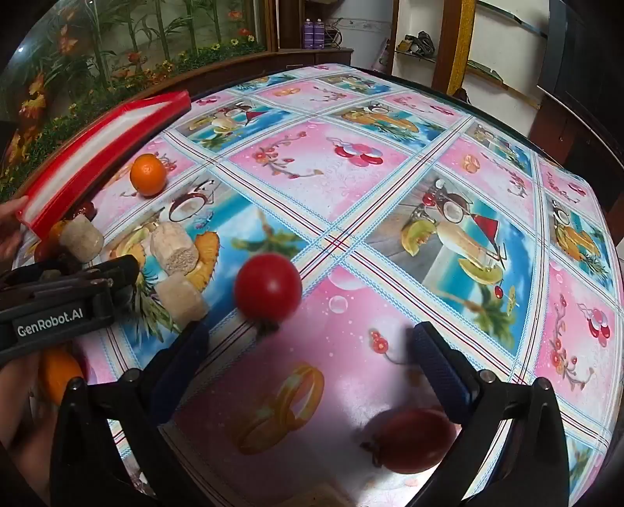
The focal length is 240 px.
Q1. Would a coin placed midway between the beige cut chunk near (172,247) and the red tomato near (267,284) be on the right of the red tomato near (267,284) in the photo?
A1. no

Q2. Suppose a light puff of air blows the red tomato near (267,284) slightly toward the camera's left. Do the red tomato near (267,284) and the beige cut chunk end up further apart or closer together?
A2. closer together

